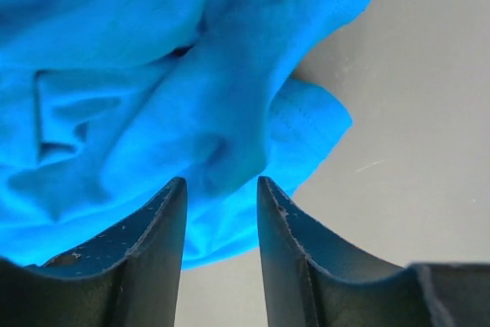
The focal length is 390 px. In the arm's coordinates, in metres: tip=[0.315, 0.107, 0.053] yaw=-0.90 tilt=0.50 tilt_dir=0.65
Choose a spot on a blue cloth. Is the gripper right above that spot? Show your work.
Blue cloth: at (59, 108)
Where the gripper would land: (220, 162)
Offset right in the picture ≈ -0.068 m
Offset up in the picture ≈ 0.022 m
Picture right, in the arm's axes = (cos(yaw), sin(yaw)) = (cos(-0.90), sin(-0.90)) = (0.622, -0.783)
Picture up, in the arm's axes = (-sin(yaw), cos(yaw)) = (0.783, 0.622)
Move = offset right * picture right + offset up * picture up = -0.068 * (0.622, -0.783) + 0.022 * (0.783, 0.622) = (-0.025, 0.067) m
Target = tip + move = (0.315, 0.107) + (-0.025, 0.067) = (0.290, 0.174) m
Distance to move = sqrt((-0.025)^2 + 0.067^2) = 0.072 m
Lined up (within 0.02 m)? 0.072 >= 0.02, so no
